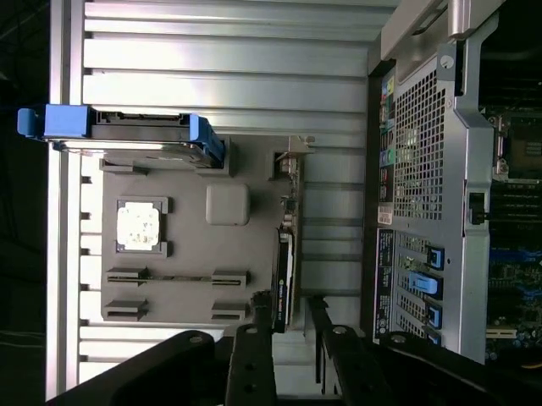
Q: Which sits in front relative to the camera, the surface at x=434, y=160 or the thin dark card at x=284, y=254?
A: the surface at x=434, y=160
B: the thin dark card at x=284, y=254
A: A: the surface at x=434, y=160
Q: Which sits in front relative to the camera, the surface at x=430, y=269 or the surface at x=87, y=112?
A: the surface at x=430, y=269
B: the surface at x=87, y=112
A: B: the surface at x=87, y=112
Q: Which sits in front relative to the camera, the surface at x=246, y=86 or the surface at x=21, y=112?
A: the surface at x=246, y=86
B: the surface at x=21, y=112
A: B: the surface at x=21, y=112
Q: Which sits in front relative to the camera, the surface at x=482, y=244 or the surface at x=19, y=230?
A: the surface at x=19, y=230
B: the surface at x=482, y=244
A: B: the surface at x=482, y=244
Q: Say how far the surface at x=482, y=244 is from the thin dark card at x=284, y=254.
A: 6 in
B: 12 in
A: A: 6 in
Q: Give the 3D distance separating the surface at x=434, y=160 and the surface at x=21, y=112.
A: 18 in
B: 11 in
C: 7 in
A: B: 11 in
